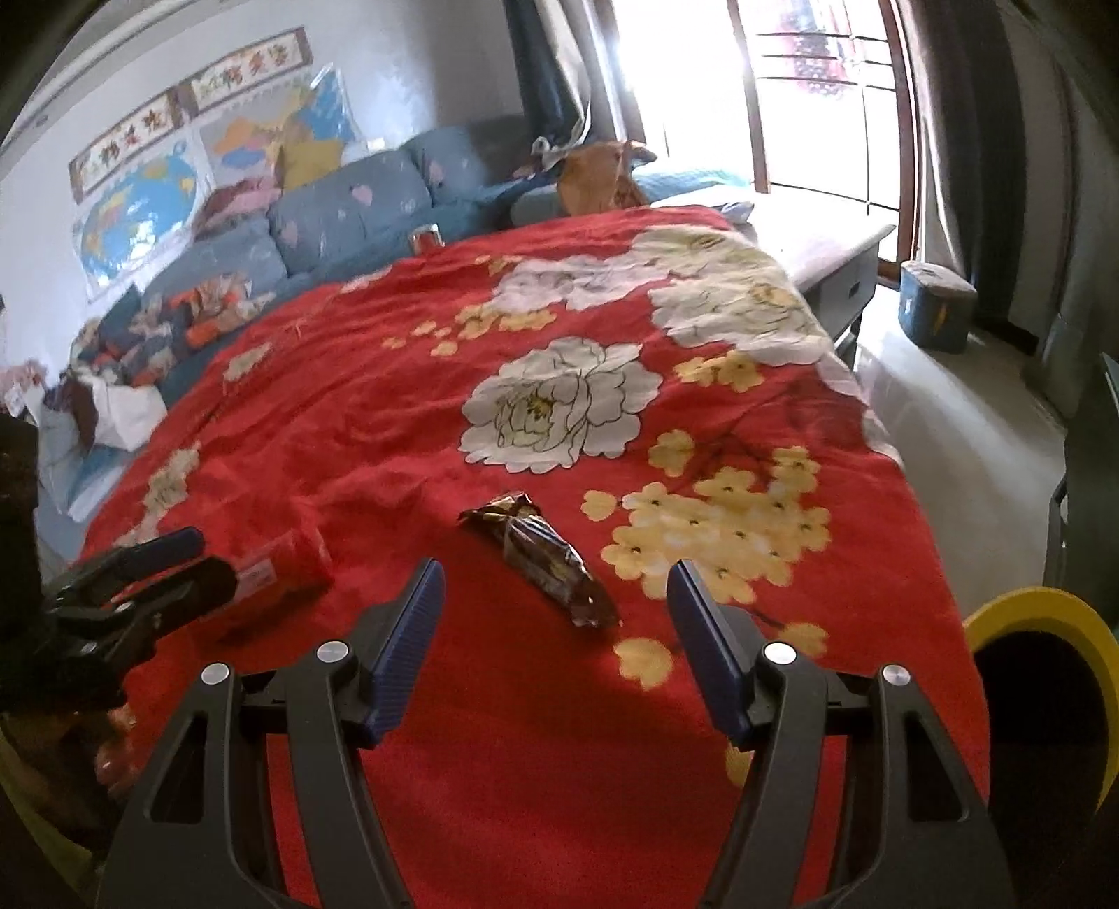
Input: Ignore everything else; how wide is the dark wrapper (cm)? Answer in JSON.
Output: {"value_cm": 2.1}
